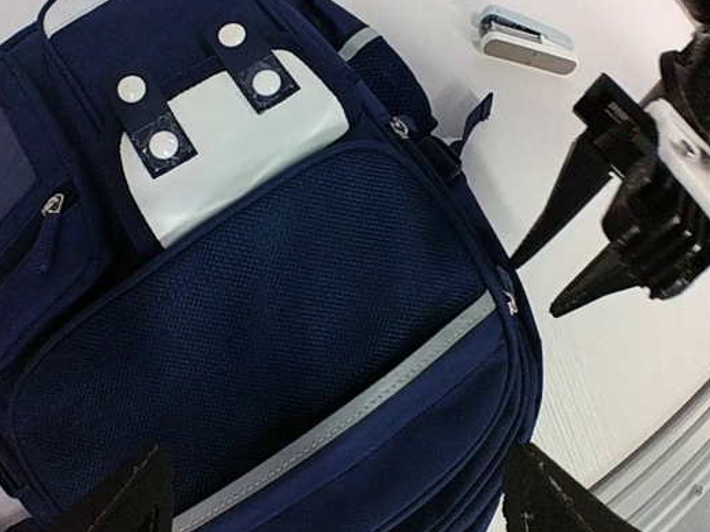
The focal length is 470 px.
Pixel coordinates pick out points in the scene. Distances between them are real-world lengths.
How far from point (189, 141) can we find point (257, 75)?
0.156 ft

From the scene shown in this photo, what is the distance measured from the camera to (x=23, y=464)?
175 millimetres

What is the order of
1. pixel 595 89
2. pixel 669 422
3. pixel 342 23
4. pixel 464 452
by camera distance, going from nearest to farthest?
1. pixel 595 89
2. pixel 464 452
3. pixel 342 23
4. pixel 669 422

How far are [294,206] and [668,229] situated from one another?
0.489 feet

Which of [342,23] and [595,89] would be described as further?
[342,23]

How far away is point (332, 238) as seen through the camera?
207 millimetres

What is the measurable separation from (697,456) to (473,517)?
0.987ft

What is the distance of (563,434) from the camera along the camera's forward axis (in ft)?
1.114

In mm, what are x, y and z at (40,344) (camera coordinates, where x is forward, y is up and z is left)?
(185, -40, 150)

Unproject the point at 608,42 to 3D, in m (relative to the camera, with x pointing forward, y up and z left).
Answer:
(0.454, 0.260, -0.306)

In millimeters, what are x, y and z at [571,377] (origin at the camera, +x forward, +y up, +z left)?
(351, -94, -179)

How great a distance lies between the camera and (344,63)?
231 millimetres

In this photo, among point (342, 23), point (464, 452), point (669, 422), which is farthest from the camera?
point (669, 422)

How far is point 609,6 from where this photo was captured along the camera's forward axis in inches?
18.67

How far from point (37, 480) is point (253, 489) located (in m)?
0.110

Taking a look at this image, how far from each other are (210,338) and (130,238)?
58 mm

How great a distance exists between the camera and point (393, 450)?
20.1cm

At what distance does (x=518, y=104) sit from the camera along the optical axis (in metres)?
0.401

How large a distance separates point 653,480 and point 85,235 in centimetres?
47.0

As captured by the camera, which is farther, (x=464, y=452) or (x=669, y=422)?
(x=669, y=422)

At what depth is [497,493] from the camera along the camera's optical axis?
9.00 inches

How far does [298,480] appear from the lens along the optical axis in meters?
0.189
